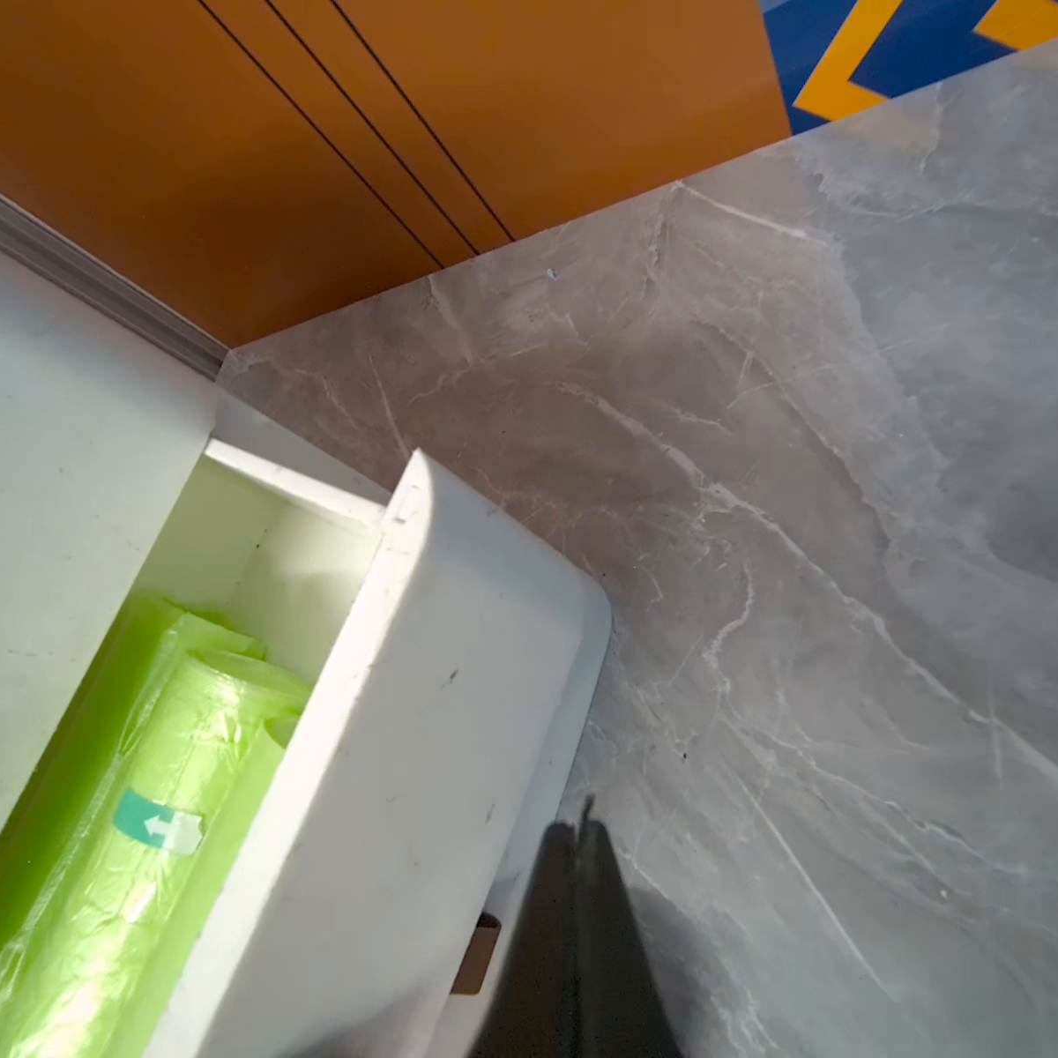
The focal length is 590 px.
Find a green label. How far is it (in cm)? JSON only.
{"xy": [164, 828], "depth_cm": 20.0}
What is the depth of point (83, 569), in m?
0.179
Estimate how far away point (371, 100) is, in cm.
37.1
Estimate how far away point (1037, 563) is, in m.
0.193
